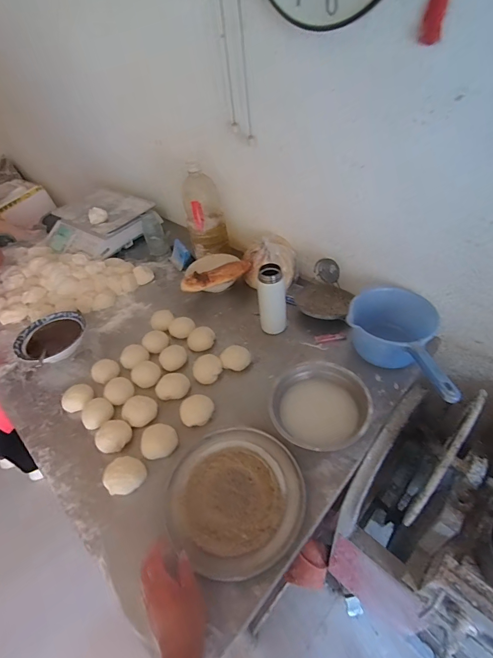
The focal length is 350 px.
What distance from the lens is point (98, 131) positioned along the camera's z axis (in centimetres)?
158.9

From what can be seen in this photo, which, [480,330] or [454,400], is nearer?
[454,400]

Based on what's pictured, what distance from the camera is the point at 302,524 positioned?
575mm

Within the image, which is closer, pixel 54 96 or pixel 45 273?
pixel 45 273

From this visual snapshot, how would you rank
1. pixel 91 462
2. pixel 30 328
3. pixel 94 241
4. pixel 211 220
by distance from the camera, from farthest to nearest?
pixel 94 241 → pixel 211 220 → pixel 30 328 → pixel 91 462

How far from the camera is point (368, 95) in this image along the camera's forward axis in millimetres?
616

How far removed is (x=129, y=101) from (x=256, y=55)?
2.667 ft

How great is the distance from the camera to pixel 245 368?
83.9cm

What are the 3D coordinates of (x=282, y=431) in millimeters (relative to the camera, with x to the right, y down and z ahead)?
(69, 191, 659)

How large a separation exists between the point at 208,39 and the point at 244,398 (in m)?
0.834

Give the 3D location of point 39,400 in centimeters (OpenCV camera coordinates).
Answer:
(-47.9, 16.4, 81.9)

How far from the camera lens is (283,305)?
2.838 ft

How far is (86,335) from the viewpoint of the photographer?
973mm

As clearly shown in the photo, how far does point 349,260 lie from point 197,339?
0.442 m

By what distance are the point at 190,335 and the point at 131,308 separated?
0.874 ft

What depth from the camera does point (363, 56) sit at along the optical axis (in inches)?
22.86

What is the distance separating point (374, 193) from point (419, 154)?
120 mm

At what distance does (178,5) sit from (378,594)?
149.1 cm

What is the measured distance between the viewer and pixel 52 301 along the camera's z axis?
3.499ft

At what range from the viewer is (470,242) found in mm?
663

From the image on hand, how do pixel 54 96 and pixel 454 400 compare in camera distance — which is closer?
pixel 454 400

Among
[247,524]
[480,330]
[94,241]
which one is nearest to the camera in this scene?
[247,524]

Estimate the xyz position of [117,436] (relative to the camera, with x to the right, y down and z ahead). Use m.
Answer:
(-0.258, 0.212, 0.708)
